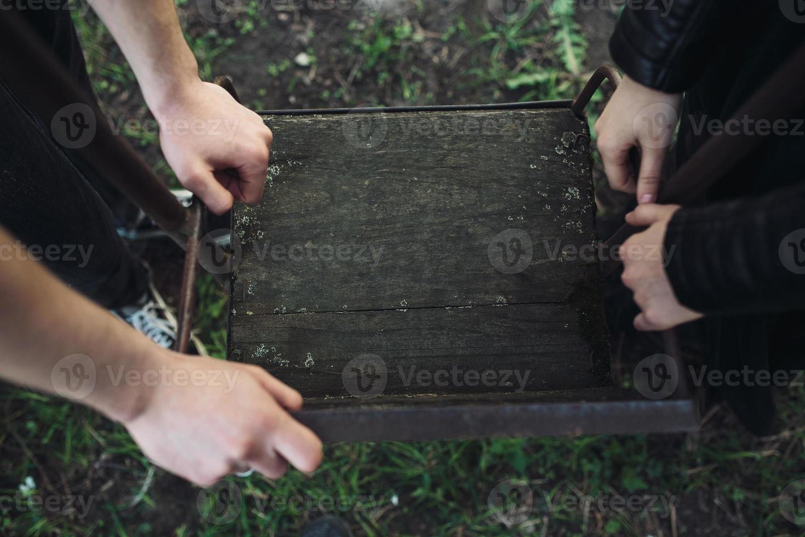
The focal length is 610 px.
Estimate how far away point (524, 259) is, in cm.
61.5
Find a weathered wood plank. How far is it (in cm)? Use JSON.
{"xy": [422, 253], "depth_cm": 62.0}
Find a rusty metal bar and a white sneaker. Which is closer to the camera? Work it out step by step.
Rusty metal bar: at (188, 279), depth ≈ 56.5 cm
White sneaker: at (150, 321), depth ≈ 93.4 cm
Depths: 56.5 < 93.4
Closer to the camera: rusty metal bar
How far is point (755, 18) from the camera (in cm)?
53.4
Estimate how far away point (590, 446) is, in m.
0.918
